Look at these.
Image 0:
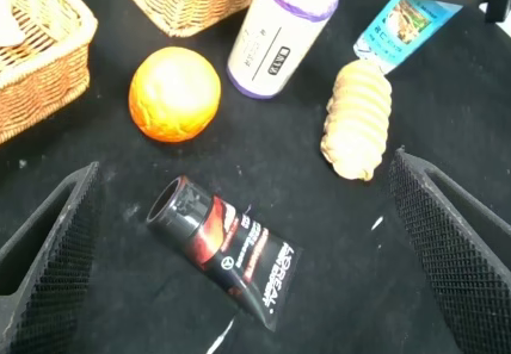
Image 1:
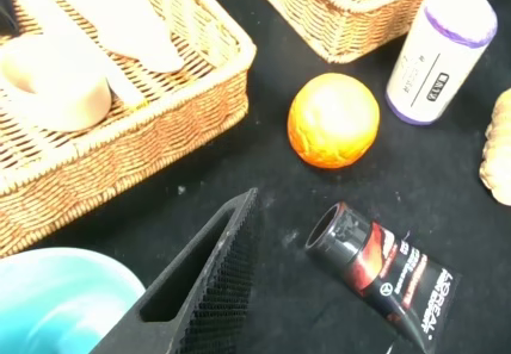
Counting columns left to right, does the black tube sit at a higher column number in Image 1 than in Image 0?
yes
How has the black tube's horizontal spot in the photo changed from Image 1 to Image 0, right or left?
left
